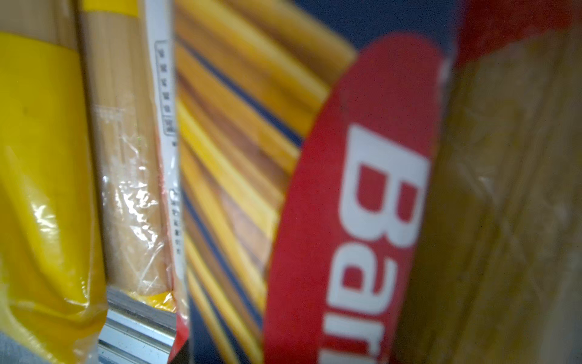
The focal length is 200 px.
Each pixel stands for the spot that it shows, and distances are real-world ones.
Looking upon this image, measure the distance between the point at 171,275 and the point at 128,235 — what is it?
1.21 inches

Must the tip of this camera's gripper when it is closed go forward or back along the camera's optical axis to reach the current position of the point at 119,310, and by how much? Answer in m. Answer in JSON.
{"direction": "forward", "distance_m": 0.078}

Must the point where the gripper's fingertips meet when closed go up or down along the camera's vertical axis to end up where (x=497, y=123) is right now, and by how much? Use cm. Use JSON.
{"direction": "up", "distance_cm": 6.6}

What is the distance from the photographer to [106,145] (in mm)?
91

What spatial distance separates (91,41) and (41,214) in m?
0.073

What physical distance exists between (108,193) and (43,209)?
2.3 centimetres

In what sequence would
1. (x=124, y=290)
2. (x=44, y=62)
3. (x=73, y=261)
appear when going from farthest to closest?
(x=124, y=290)
(x=73, y=261)
(x=44, y=62)

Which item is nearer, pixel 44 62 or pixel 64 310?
pixel 44 62

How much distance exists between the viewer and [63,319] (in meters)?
0.101

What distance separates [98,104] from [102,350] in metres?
0.224

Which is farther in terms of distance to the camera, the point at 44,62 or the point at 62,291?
the point at 62,291

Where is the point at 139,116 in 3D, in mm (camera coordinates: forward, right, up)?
(89, -60, 27)

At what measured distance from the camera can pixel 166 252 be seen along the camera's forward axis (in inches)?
4.36

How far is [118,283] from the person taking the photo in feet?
0.389

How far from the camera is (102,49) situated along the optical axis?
0.081 meters

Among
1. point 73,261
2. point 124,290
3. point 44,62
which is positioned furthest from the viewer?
point 124,290

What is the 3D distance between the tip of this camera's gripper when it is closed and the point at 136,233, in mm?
77

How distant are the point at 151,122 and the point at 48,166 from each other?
0.144ft

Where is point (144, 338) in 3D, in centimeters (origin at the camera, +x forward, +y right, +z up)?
(17.1, -11.2, -12.2)

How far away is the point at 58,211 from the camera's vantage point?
91 mm

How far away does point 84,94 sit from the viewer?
8.9cm

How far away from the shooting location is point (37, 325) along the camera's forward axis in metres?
0.095

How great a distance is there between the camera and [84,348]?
106 mm

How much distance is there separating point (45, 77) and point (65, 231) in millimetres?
62

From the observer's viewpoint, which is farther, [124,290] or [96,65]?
[124,290]

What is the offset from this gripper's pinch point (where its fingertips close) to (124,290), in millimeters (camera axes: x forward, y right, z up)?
(25, -88, -8)

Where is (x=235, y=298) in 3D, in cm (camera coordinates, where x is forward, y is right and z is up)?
(4.9, -1.0, -2.6)
